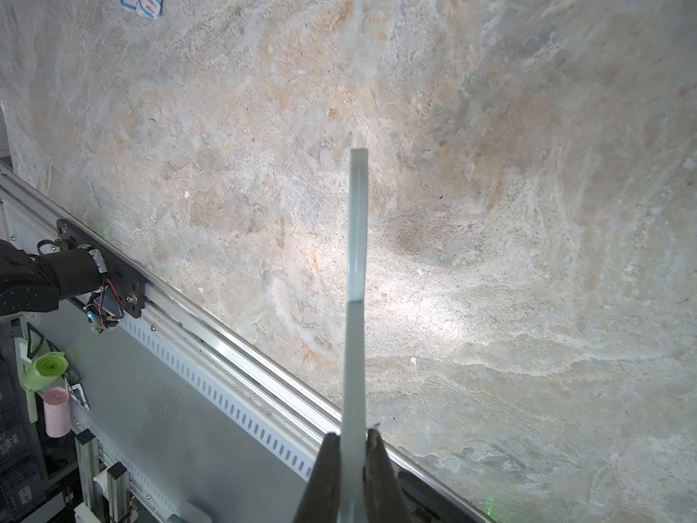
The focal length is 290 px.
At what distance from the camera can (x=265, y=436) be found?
1.243ft

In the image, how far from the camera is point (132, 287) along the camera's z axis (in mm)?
418

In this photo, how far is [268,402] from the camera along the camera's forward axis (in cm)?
36.5

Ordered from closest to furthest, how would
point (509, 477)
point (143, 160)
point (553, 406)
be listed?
point (553, 406) < point (509, 477) < point (143, 160)

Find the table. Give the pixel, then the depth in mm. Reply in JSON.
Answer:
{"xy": [529, 181], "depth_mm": 203}

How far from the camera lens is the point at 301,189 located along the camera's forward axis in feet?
0.92

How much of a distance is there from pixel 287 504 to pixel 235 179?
1.337 feet

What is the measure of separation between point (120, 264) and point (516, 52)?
508 mm

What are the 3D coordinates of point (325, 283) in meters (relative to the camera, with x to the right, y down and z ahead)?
(-0.023, 0.022, 0.291)

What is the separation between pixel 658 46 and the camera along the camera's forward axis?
0.550 feet

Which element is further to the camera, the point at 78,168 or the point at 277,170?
the point at 78,168

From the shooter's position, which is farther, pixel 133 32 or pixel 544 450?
pixel 133 32

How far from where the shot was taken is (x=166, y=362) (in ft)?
1.44

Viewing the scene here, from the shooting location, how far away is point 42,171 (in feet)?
1.54

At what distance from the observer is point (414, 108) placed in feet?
0.73

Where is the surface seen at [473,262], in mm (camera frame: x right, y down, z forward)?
(96, 2, 228)

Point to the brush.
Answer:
(357, 227)

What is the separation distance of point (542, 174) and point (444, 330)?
128mm

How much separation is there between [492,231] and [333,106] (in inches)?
6.18
